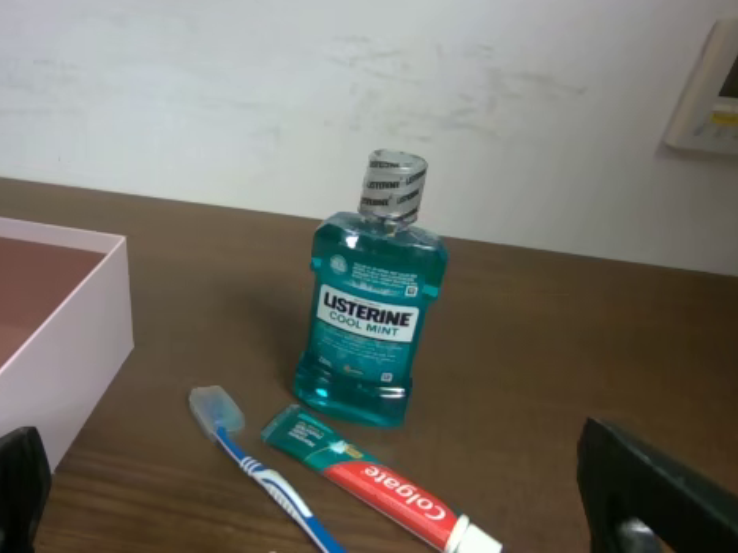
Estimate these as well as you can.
For a narrow frame that holds only half the photo, right or left, which half should go in so the toothbrush @ (212,405) is excluded? right
If you cut the photo vertically between the toothbrush @ (212,405) and the toothpaste tube @ (436,520), would the toothpaste tube @ (436,520) be on the right-hand piece? yes
If a tag for the gripper must sit beside it facing the teal mouthwash bottle @ (378,255), should it go on the gripper's left or right side? right
With the camera's rightward direction counted as positive, is the sideways correction the gripper needs to line up with the teal mouthwash bottle @ (378,255) positive or negative? positive
